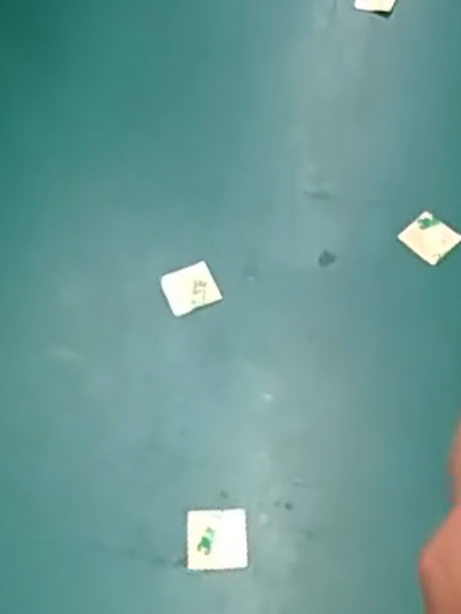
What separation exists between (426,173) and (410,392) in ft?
0.266

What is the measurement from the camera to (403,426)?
0.873 feet

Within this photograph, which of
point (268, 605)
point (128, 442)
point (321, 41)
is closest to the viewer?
point (268, 605)

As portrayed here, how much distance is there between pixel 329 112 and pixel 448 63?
5.2 cm

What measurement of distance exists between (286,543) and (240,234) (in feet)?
0.328

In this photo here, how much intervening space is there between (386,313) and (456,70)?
10.9 cm

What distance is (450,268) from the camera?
11.66 inches

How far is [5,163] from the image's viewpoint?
0.323 meters

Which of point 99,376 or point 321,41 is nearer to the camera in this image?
point 99,376

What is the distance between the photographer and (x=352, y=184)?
311 mm

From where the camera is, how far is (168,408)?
0.274m

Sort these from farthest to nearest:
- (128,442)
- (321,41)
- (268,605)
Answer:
(321,41) > (128,442) > (268,605)

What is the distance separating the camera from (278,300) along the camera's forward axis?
29.2cm

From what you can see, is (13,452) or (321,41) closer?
(13,452)

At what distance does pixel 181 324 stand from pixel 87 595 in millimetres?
81

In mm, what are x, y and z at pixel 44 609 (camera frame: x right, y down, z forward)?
(-47, 76, 249)

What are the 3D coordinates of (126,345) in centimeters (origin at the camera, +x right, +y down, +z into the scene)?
(-3.1, 1.1, 28.5)

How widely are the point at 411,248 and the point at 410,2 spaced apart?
0.388ft

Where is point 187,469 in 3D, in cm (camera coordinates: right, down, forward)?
(-1.2, 4.4, 26.6)

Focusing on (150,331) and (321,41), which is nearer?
(150,331)

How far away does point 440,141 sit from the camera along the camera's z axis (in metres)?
0.319

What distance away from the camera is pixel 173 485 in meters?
0.264

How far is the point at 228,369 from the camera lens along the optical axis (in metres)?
0.280
